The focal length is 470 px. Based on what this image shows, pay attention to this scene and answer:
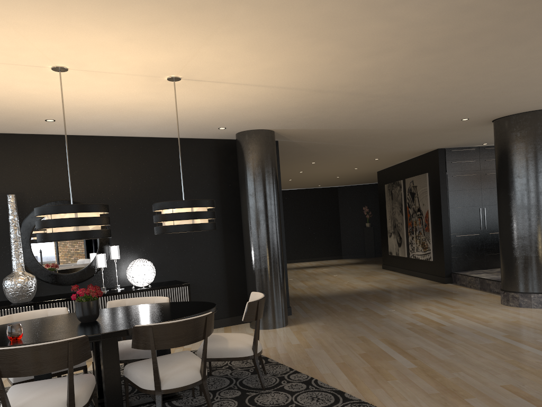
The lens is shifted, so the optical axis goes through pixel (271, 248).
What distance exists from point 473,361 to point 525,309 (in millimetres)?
2683

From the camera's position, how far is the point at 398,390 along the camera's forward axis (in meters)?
3.83

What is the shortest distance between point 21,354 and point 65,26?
202 cm

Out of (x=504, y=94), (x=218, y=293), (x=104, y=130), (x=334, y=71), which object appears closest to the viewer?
(x=334, y=71)

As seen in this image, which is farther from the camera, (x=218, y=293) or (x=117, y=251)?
(x=218, y=293)

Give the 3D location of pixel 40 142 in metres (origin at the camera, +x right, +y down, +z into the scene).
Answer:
(-2.81, -1.28, 5.69)

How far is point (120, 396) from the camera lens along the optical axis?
352cm

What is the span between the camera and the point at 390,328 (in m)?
6.02

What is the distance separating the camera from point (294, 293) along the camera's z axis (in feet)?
31.9

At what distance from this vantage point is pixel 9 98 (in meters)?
4.24

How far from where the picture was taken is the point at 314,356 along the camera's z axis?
4989 mm

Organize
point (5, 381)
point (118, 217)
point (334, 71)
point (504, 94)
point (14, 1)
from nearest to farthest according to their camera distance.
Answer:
point (14, 1) → point (334, 71) → point (5, 381) → point (504, 94) → point (118, 217)

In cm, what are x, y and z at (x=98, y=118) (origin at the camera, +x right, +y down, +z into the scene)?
(-191, -143, 518)

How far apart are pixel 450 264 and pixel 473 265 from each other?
0.50 m

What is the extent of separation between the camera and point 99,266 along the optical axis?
18.7 feet

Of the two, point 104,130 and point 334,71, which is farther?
point 104,130

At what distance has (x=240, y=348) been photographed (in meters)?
3.98

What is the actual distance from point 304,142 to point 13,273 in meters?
4.65

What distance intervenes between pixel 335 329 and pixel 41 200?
13.2ft

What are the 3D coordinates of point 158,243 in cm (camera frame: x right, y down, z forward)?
(-154, -7, 638)

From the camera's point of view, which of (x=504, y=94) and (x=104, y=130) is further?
(x=104, y=130)

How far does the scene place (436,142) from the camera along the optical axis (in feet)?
28.1

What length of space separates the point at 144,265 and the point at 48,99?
219 centimetres
